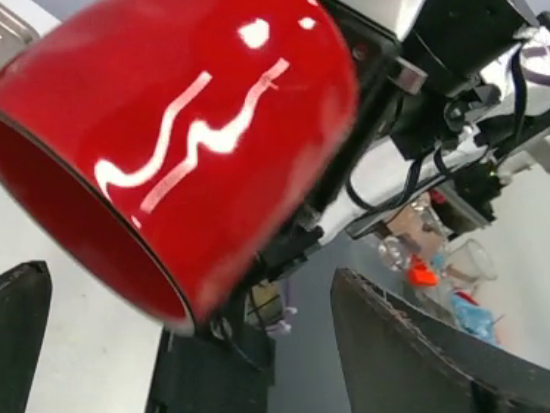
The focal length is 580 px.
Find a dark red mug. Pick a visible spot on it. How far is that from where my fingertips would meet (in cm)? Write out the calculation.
Where the fingertips would meet: at (186, 277), depth: about 14.9 cm
Dark red mug: at (171, 121), depth: about 14.3 cm
Ahead = object depth - fingertip depth = 14.3 - 14.9 = -0.6 cm
Right of the fingertips: about -0.3 cm
Down from the fingertips: about -3.9 cm
Straight-line distance = sqrt(ahead^2 + right^2 + down^2) = sqrt((-0.6)^2 + (-0.3)^2 + (-3.9)^2) = 4.0 cm
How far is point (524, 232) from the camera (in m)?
2.534
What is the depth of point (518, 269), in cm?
245.1
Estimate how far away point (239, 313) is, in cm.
68.2
